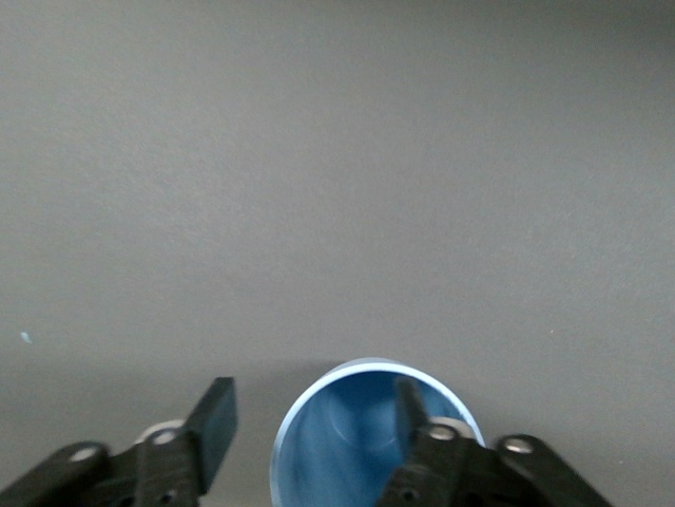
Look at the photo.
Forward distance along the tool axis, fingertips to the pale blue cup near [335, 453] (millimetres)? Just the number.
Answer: 47
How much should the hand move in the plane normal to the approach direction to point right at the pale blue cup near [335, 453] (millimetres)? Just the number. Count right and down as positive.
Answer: [8, 45]
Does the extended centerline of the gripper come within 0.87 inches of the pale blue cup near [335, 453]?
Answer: no
